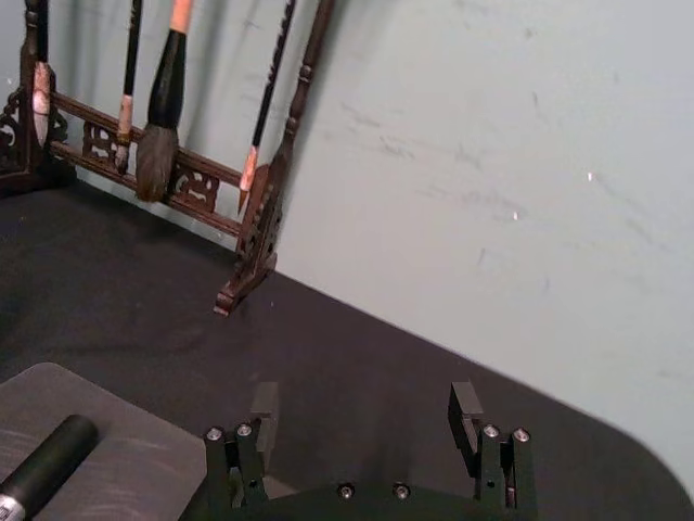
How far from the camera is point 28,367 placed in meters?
0.259

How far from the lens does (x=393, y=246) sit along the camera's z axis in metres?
0.405

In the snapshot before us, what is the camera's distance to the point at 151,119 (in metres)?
0.337

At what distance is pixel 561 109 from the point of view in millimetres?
325

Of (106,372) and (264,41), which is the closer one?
(106,372)

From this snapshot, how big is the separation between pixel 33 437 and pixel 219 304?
0.159m

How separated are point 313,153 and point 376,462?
26.4cm

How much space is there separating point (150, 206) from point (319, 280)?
0.680 ft

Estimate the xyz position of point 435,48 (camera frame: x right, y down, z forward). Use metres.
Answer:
(0.072, -0.168, 0.335)

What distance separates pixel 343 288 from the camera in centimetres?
43.5

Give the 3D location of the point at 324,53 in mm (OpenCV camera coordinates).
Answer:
(-17, -176, 361)

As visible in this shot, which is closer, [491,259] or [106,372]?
[106,372]

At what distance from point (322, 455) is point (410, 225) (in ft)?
0.693

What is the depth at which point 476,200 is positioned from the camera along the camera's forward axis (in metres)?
0.367

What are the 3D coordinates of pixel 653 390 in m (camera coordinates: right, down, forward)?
(0.278, 0.116, 0.380)

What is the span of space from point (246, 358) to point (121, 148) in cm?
21.7

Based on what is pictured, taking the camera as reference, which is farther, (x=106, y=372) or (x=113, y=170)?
(x=113, y=170)

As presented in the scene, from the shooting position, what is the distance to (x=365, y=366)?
364 mm

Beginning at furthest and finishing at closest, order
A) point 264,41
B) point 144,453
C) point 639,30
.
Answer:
point 264,41
point 639,30
point 144,453

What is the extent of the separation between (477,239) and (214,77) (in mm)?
284

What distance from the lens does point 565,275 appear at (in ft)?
1.208

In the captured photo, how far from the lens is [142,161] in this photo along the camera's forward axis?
347 mm

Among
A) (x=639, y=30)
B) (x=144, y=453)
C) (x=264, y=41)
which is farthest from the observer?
(x=264, y=41)
